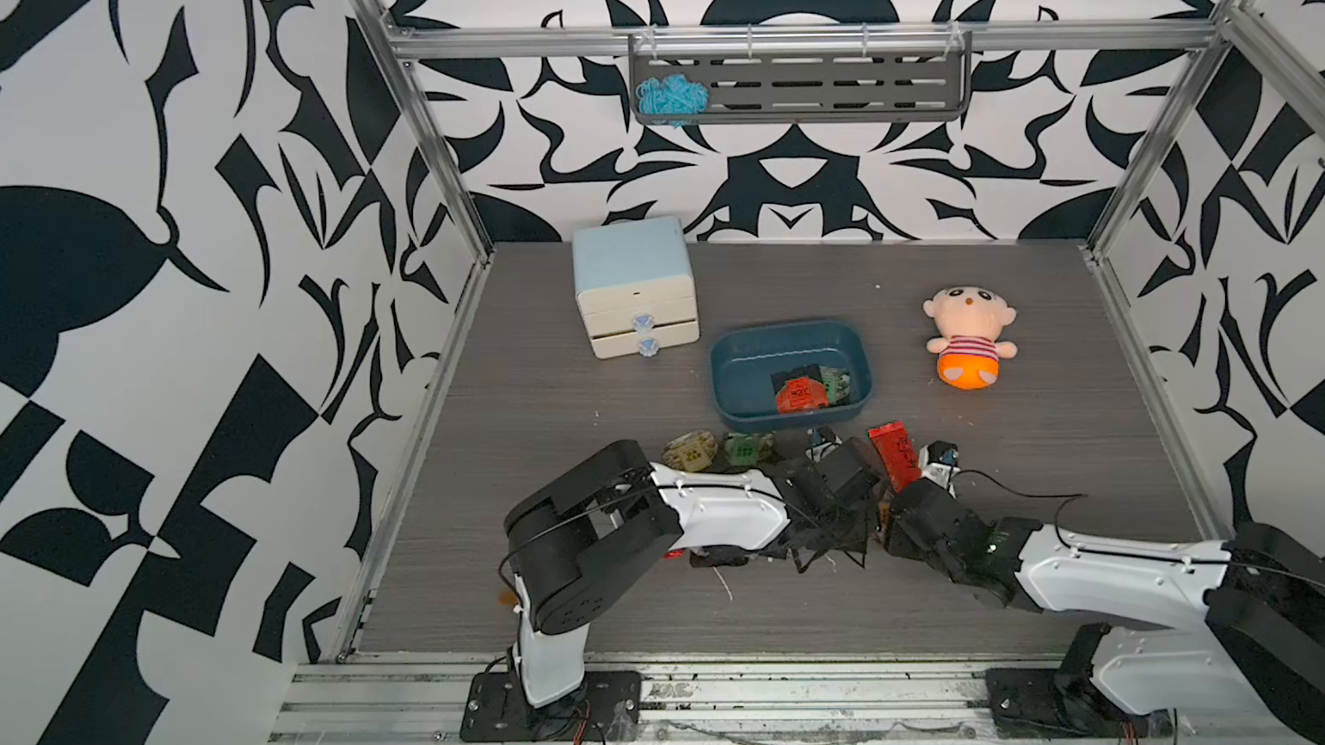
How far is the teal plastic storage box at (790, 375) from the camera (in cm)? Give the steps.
Endpoints: (711, 375), (869, 375)
Actual size ≈ 24.8 cm
Apparent size = 869 − 711 = 158 px
Focal length ≈ 650 px
Depth = focal length × actual size / apparent size = 650 × 24.8 / 158 = 102.0 cm
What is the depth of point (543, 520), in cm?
49.4
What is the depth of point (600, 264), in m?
0.980
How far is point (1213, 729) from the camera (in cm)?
74.1
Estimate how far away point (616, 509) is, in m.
0.530
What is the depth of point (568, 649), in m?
0.576
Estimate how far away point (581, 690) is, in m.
0.651
